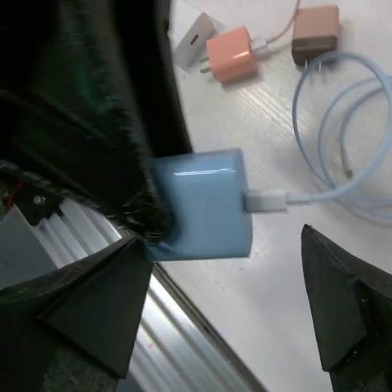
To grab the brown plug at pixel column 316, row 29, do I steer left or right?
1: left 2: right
2
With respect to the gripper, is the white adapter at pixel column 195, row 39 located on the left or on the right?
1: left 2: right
1
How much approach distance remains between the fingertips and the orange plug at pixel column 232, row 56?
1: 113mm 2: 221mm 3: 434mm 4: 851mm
2
